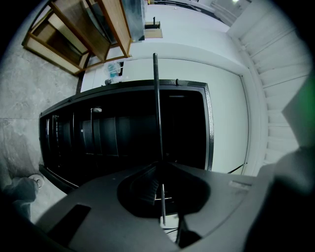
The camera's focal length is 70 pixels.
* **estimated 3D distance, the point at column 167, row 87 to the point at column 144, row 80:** 7.1 cm
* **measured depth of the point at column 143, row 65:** 73.8 cm
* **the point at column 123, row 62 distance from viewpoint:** 72.9 cm
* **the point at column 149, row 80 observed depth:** 19.5 cm
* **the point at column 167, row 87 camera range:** 19.9 cm
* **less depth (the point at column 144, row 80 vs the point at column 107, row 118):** The point at column 144, row 80
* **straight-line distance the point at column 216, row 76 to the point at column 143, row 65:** 102.9 cm
